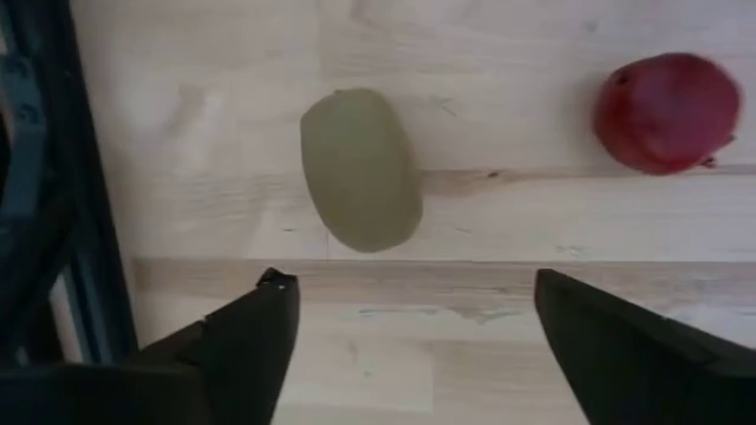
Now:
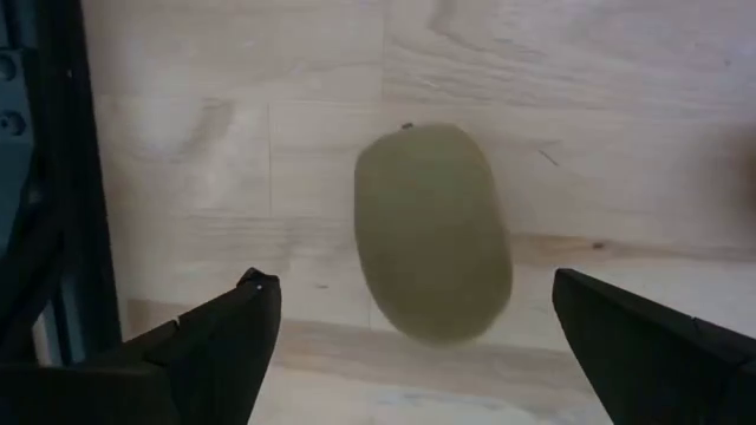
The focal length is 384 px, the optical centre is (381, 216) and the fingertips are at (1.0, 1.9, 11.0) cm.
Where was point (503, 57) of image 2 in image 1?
[408, 36]
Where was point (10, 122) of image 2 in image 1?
[27, 114]
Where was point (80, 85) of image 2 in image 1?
[76, 82]
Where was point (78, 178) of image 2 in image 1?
[84, 157]
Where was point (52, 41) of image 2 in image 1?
[53, 46]
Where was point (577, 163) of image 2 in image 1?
[469, 113]
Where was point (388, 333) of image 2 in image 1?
[343, 261]
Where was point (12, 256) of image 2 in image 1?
[35, 225]
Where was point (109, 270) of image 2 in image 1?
[113, 238]
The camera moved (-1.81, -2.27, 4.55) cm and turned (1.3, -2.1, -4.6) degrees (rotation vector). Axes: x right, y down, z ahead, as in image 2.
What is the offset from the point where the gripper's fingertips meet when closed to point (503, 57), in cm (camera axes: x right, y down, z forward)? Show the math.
Same point in image 1: (408, 36)
Lens distortion: small
Corrected for the turn = (408, 36) rotated by (-1.3, 2.1, 4.6) degrees = (436, 49)
Parallax in x = 436 − 503 = -67 px
Pixels from centre = 436 − 381 = 55 px
Depth = (focal length × move right − pixels from centre × move ahead) / parallax = (384 × (-1.81) − 55 × 4.55) / (-67) = (-695.04 − 250.25) / (-67) = -945.29 / (-67) = 14.1 cm
Right of the camera = (x − centre x) × depth / focal length = (503 − 381) × 14.1 / 384 = 4.5 cm
Down from the camera = (y − centre y) × depth / focal length = (57 − 216) × 14.1 / 384 = -5.8 cm
From the fingertips = (right, down, depth) − fingertips = (4.5, -5.8, 14.1) − (1.0, 1.9, 11.0) = (3.5, -7.7, 3.1) cm
Would the fingertips close on that exact spot? no
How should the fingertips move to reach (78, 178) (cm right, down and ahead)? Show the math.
Same point in image 1: (84, 157)
Lens distortion: small
Corrected for the turn = (84, 157) rotated by (-1.3, 2.1, 4.6) degrees = (112, 145)
Parallax in x = 112 − 78 = 34 px
Pixels from centre = 112 − 381 = -269 px
Depth = (focal length × move right − pixels from centre × move ahead) / parallax = (384 × (-1.81) − (-269) × 4.55) / 34 = (-695.04 − (-1223.95)) / 34 = 528.91 / 34 = 15.6 cm
Right of the camera ≈ -12.5 cm
Down from the camera ≈ -1.5 cm
From the fingertips = (right, down, depth) − fingertips = (-12.5, -1.5, 15.6) − (1.0, 1.9, 11.0) = (-13.5, -3.4, 4.6) cm
Would the fingertips close on that exact spot? no
